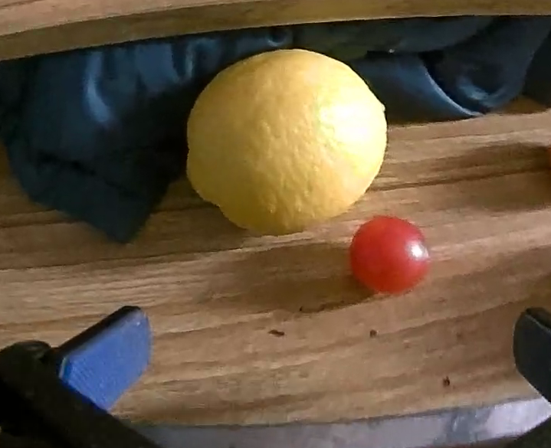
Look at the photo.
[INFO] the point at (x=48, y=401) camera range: 0.08 metres
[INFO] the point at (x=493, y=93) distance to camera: 0.20 metres
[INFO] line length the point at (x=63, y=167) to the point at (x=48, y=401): 0.12 metres
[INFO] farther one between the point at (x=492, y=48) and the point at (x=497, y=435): the point at (x=492, y=48)
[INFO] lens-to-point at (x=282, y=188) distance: 0.16 metres
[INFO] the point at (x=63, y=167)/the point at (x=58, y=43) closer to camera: the point at (x=58, y=43)
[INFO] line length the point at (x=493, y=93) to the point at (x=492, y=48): 0.02 metres
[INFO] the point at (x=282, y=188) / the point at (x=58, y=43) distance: 0.08 metres
